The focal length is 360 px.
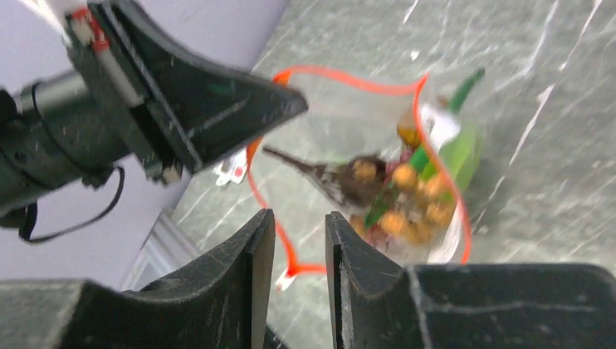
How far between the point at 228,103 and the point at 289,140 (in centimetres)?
37.6

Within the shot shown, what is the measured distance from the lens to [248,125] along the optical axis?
8.91 inches

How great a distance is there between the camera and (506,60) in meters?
0.424

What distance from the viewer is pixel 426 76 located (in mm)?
473

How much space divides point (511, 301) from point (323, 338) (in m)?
0.461

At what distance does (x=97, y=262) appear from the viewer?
2.232 ft

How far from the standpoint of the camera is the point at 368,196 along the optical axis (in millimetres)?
295

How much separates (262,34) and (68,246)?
1.748 feet

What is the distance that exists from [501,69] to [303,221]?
0.323m

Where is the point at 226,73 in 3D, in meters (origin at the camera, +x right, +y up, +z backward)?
(-0.047, 0.058, -0.208)

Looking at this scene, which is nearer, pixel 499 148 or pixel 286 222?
pixel 499 148

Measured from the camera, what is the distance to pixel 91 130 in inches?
7.50

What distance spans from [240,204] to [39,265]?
14.02 inches

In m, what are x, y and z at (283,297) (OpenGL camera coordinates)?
(-0.034, -0.171, -0.504)

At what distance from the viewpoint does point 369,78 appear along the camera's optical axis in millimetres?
535

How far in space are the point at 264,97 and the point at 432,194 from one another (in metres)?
0.155

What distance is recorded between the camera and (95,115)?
189mm

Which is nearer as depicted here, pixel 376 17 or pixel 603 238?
pixel 603 238

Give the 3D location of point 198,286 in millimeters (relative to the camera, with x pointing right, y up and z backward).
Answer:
(-22, -23, -74)

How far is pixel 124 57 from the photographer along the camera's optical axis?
0.580 ft

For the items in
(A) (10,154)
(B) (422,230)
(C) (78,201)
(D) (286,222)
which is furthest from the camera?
(C) (78,201)

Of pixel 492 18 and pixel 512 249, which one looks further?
pixel 492 18

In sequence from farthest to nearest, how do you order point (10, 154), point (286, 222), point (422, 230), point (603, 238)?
point (286, 222) > point (603, 238) > point (422, 230) > point (10, 154)
